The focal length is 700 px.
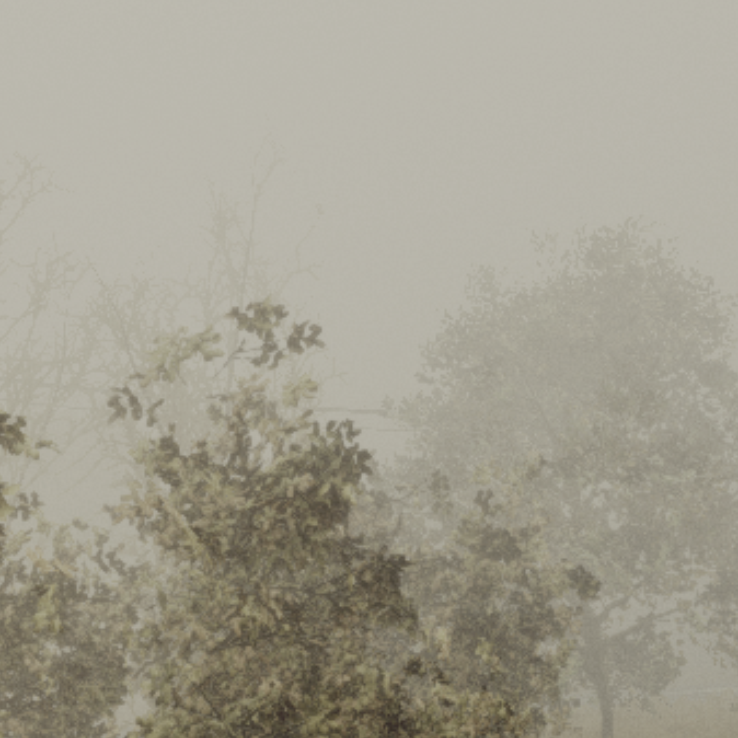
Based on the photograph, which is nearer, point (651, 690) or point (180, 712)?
point (180, 712)

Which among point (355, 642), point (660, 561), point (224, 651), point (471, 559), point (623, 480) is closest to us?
point (224, 651)

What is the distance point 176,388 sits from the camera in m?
16.1

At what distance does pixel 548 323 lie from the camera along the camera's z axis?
1918cm

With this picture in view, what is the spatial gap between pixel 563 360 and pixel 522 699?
1243 centimetres

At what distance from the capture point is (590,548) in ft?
53.9

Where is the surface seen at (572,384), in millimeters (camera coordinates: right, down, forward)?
(6196, 442, 21170)

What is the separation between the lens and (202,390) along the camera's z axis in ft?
60.2

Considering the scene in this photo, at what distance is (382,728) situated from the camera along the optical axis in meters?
6.98

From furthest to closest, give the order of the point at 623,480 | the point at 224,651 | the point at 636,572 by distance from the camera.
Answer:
the point at 636,572 → the point at 623,480 → the point at 224,651

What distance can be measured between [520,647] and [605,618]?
10.3 m

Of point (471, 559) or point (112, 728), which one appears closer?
point (112, 728)

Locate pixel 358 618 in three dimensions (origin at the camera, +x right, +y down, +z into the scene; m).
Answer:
(-0.09, 2.34, 6.81)

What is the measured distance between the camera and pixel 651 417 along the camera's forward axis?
645 inches

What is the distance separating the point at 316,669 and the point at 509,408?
13828 mm

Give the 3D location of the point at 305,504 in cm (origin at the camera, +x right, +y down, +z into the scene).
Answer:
(-56, 120, 639)

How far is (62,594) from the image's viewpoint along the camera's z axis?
26.3ft

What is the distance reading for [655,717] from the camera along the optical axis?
2406cm

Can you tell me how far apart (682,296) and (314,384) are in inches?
634

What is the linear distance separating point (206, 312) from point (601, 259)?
35.2 feet

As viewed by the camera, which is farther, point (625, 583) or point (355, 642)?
point (625, 583)
